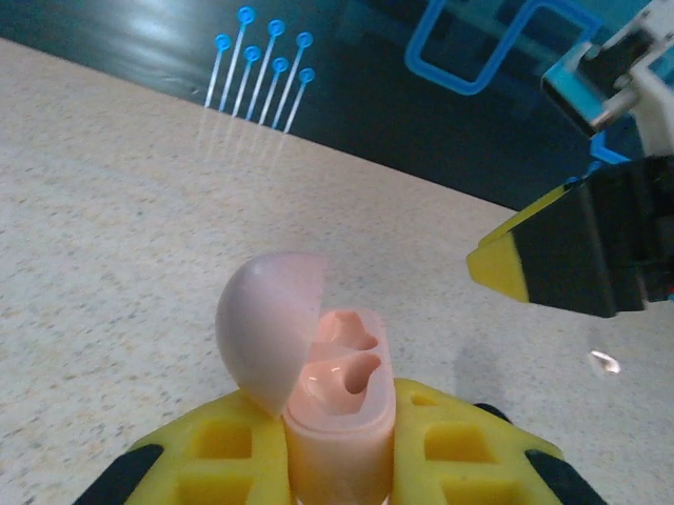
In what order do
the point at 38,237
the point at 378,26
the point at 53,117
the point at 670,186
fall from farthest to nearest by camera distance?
the point at 378,26 → the point at 53,117 → the point at 38,237 → the point at 670,186

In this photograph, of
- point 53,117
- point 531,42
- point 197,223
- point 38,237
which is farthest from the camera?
point 531,42

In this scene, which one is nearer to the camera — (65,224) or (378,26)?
(65,224)

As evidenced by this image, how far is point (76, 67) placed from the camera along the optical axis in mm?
483

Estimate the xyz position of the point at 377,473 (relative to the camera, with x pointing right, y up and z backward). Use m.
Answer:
(0.007, -0.036, -0.067)

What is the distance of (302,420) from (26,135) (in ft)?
1.405

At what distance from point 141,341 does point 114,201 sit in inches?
5.71

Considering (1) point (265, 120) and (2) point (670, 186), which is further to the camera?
(1) point (265, 120)

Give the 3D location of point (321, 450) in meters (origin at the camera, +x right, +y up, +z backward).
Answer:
(-0.002, -0.031, -0.064)

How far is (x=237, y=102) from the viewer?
54.8 centimetres

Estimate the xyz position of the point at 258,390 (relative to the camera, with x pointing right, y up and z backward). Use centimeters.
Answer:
(-1.3, -2.2, -6.6)

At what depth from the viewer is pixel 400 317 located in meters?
0.396

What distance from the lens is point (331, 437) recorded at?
0.206ft

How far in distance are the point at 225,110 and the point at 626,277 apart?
0.509 m

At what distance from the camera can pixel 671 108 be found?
0.589ft

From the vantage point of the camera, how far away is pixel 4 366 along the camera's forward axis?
8.89 inches

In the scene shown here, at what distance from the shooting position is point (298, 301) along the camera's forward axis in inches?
2.71

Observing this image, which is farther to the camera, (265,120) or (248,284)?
(265,120)

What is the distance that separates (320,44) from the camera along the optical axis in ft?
1.693

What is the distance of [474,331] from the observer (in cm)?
42.6

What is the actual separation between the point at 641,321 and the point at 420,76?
49.8 centimetres

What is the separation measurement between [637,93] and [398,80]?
0.410 meters

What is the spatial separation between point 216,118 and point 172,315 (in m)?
0.327
